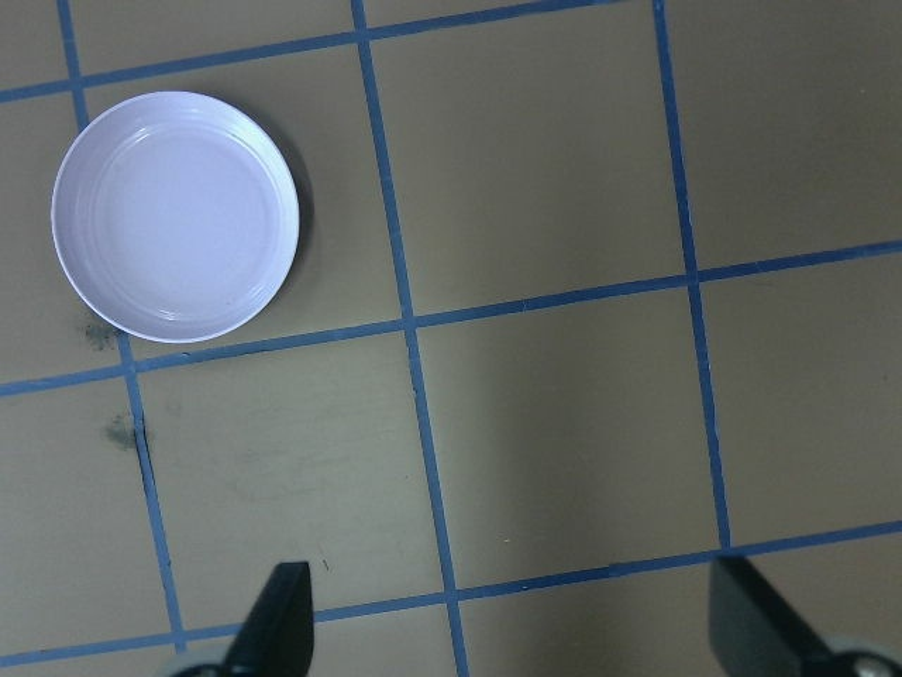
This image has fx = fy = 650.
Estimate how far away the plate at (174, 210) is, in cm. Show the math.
Physical size ≈ 19.8 cm
Opposite edges: (174, 92), (174, 342)
Size in the image = 342 - 92 = 250 px
Depth = focal length * physical size / size in the image = 650 * 19.8 / 250 = 51.5 cm
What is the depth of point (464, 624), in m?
0.56
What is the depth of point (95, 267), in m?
0.53
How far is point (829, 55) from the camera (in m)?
0.53
